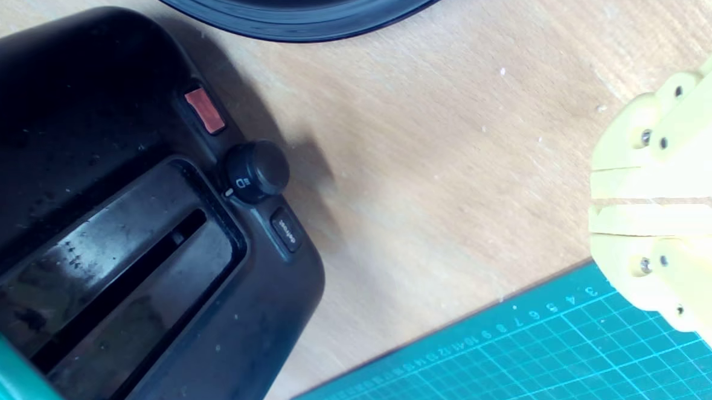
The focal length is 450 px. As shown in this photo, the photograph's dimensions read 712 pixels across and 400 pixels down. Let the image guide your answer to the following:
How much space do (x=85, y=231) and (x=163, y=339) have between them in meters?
0.061

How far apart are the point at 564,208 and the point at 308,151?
0.171m

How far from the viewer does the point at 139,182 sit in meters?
0.215

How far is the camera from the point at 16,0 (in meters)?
0.348

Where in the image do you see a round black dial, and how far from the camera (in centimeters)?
(253, 170), 25.5 centimeters

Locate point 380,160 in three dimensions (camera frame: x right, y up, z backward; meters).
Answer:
(0.017, 0.027, -0.302)

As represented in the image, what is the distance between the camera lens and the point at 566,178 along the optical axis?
26.3 cm

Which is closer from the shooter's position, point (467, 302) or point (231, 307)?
point (231, 307)

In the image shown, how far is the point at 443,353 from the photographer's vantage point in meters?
0.379

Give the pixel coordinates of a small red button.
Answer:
(204, 110)

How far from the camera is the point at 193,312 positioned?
22.3cm

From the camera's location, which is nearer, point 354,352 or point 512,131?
point 512,131

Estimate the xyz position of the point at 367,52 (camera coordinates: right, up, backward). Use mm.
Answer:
(7, 87, -266)

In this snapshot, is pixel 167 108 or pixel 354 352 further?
pixel 354 352

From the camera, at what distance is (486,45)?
241 millimetres

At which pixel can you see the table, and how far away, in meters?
[440,163], 0.287 meters

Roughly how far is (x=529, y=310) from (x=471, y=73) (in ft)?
0.573

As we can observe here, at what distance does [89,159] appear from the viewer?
0.199 metres

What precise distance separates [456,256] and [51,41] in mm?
270

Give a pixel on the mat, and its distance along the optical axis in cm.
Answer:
[513, 369], 35.9 cm

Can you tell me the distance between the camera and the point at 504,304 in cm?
32.7
